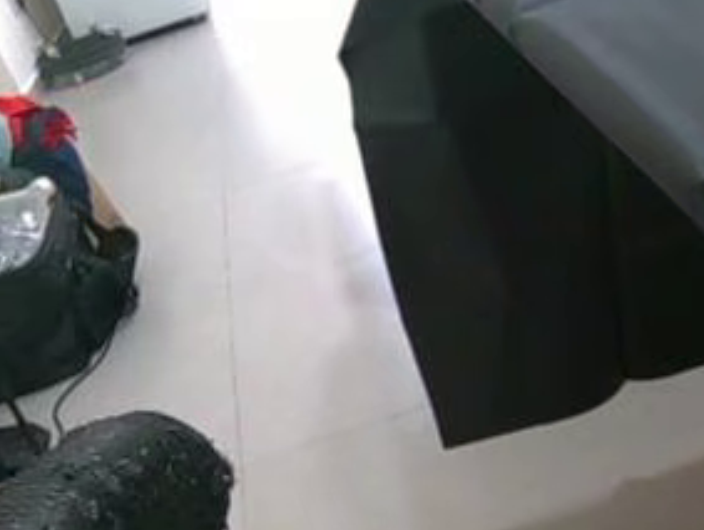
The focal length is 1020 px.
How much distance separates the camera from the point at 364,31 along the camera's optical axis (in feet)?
2.550

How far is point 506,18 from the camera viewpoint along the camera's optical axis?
0.450 metres

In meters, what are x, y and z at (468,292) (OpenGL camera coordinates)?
(0.099, -0.024, -0.862)

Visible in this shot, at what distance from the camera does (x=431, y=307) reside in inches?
34.44

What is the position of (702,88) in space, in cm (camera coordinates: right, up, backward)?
(10.7, 5.4, -30.6)

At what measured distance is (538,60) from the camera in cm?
40.8

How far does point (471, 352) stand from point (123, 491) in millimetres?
827

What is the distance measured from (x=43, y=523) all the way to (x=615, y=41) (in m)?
0.327

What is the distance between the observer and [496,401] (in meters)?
0.928

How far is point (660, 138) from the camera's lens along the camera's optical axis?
11.58 inches

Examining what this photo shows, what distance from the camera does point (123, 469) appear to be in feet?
0.276

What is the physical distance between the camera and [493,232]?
829 mm

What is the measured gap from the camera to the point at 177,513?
91 millimetres

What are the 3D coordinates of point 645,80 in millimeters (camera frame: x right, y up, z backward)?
(95, 59, -326)
